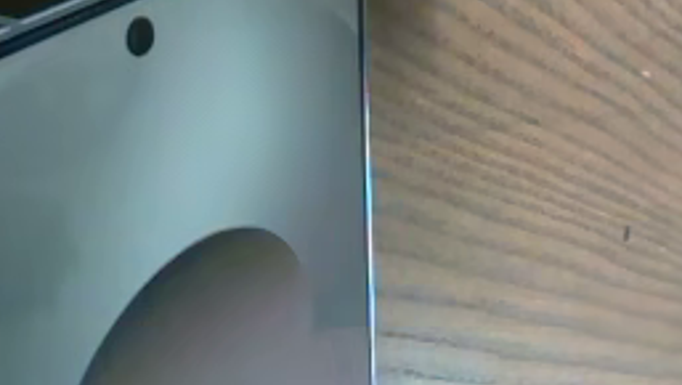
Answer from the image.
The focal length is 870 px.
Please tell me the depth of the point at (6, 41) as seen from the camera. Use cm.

~7.2 centimetres.

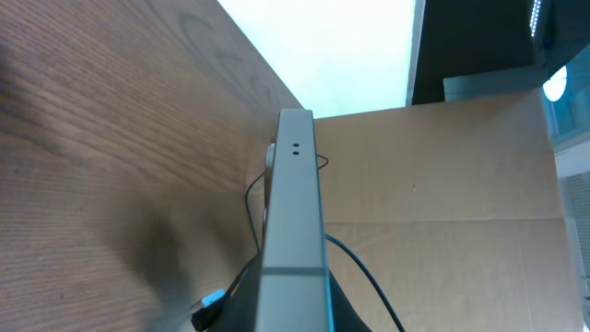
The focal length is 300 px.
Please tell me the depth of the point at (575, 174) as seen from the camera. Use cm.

~300.7 centimetres.

